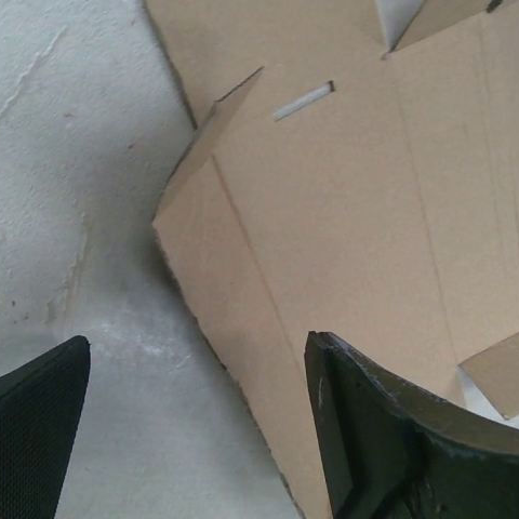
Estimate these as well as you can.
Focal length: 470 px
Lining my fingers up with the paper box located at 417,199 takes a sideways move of 98 mm to the right.
